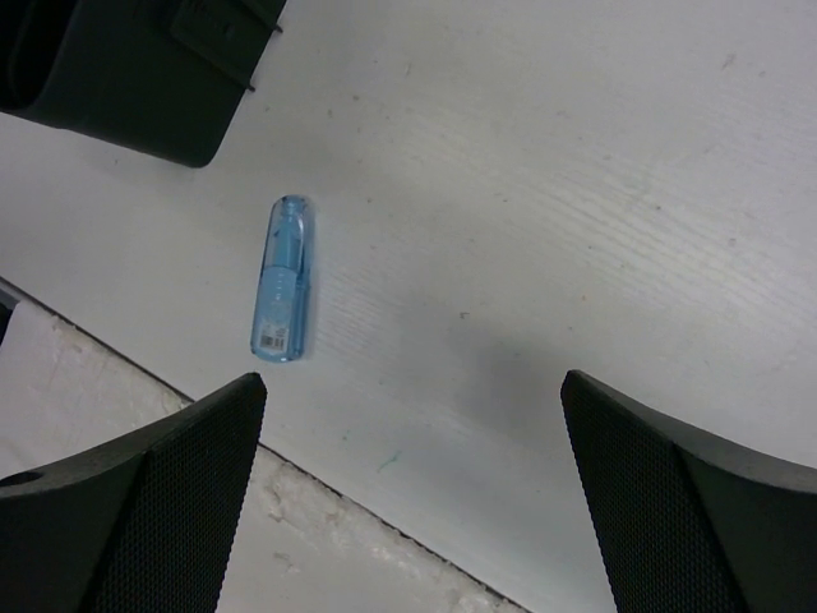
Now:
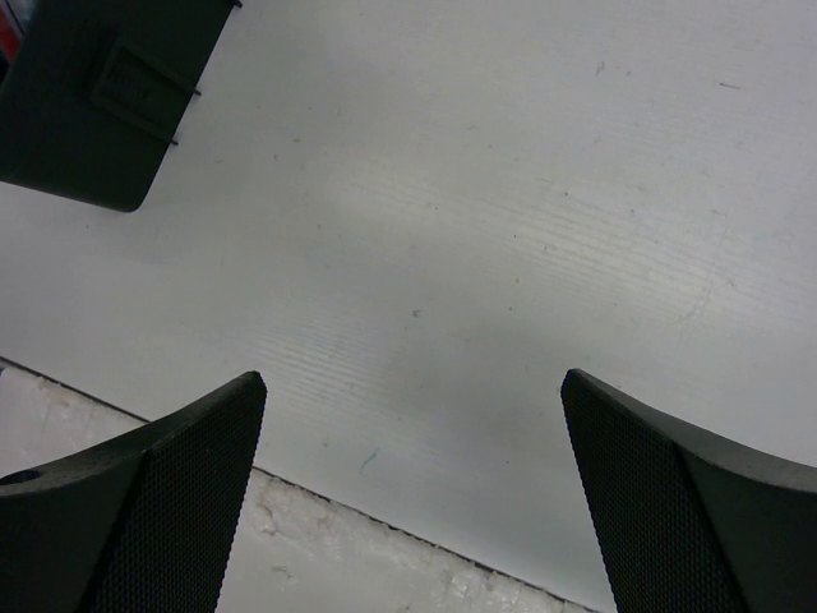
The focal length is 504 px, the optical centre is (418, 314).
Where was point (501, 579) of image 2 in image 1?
[511, 608]
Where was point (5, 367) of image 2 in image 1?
[21, 299]
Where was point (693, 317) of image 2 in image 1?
[779, 372]
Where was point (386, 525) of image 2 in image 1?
[397, 532]
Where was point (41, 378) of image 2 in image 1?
[56, 318]
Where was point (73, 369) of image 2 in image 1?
[89, 314]
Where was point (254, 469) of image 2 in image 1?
[265, 451]
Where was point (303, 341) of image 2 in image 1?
[335, 325]
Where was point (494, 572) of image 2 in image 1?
[505, 600]
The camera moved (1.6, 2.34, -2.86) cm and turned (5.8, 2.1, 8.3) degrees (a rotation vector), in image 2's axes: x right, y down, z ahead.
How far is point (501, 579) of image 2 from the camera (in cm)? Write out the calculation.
Same point in image 1: (511, 608)
Lens distortion: small
Without the rotation = (511, 608) rotated by (-5.8, -2.1, -8.3) degrees = (545, 661)
Parallax in y = 661 − 579 = 82 px
Pixels from centre = 661 − 314 = 347 px
Depth = (focal length × move down − pixels from centre × move ahead) / parallax = (504 × 2.34 − 347 × (-2.86)) / 82 = (1179.36 − (-992.42)) / 82 = 2171.78 / 82 = 26.5 cm
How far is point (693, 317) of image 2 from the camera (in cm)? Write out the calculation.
Same point in image 1: (779, 372)
Lens distortion: small
Without the rotation = (779, 372) rotated by (-5.8, -2.1, -8.3) degrees = (764, 371)
Parallax in x = 764 − 693 = 71 px
Pixels from centre = 764 − 418 = 346 px
Depth = (focal length × move right − pixels from centre × move ahead) / parallax = (504 × 1.6 − 346 × (-2.86)) / 71 = (806.4 − (-989.56)) / 71 = 1795.96 / 71 = 25.3 cm
